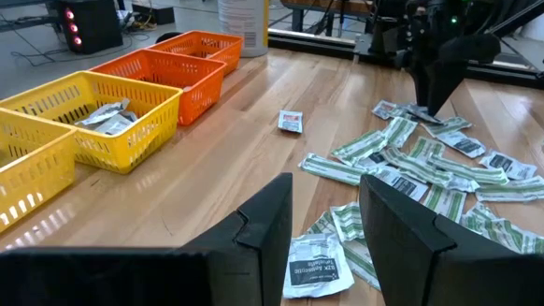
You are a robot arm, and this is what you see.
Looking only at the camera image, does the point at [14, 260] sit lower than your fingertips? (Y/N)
Y
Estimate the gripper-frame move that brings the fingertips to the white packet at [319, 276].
3 mm right, then 121 mm down, then 85 mm forward
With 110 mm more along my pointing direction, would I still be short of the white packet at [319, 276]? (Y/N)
N
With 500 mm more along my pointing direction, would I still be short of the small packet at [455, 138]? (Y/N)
N
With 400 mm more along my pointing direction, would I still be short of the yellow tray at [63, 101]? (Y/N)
N
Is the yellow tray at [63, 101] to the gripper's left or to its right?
left
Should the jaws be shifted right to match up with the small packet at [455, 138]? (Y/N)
Y
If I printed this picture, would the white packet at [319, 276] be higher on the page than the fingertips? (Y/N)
N
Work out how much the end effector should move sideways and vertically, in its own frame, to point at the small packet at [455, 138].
206 mm right, then 88 mm down
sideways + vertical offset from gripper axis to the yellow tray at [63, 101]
302 mm left, then 25 mm down
